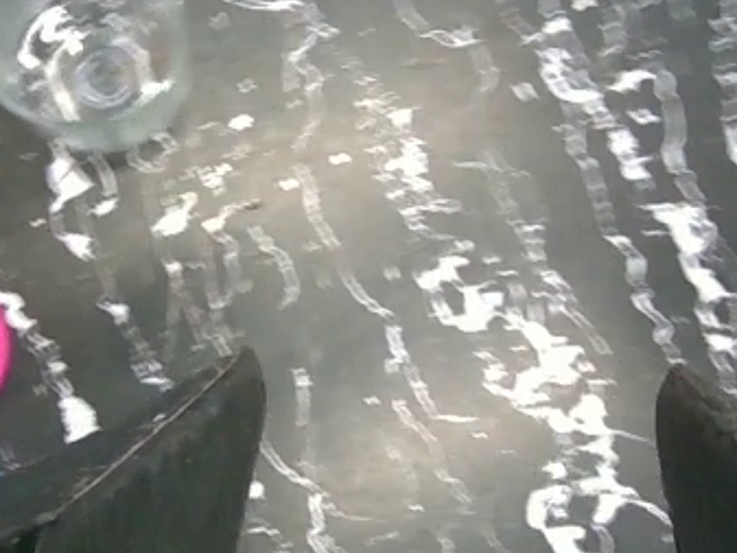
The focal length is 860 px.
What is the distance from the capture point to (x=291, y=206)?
41.4 cm

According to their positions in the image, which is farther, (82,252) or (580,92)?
(580,92)

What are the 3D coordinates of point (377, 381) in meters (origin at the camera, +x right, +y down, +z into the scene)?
(0.005, 0.051, 0.425)

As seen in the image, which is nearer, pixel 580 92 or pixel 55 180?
pixel 55 180

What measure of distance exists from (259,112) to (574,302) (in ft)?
0.609

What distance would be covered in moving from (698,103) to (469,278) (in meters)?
0.163

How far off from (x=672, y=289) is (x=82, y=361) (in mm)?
299

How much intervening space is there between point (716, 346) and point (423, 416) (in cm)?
17.1

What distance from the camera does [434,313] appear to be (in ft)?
1.407

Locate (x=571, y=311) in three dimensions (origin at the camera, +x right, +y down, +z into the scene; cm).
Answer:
(10.7, 1.8, 44.3)

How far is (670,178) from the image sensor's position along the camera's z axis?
0.451 m

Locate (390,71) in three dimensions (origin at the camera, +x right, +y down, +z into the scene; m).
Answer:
(0.011, -0.101, 0.421)

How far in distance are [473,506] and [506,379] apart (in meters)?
0.067

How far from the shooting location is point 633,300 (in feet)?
1.475

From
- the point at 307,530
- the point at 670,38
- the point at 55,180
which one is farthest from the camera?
the point at 670,38

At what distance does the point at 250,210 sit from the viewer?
0.410 m

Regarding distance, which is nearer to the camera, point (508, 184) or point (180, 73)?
point (180, 73)

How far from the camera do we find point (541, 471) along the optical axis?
0.443 m

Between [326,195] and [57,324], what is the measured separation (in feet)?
0.437

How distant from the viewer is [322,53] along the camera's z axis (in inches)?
16.31

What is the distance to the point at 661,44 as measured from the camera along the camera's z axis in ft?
1.469

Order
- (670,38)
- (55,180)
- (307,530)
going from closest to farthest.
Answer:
(55,180) → (307,530) → (670,38)

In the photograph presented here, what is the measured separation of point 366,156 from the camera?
0.420 m
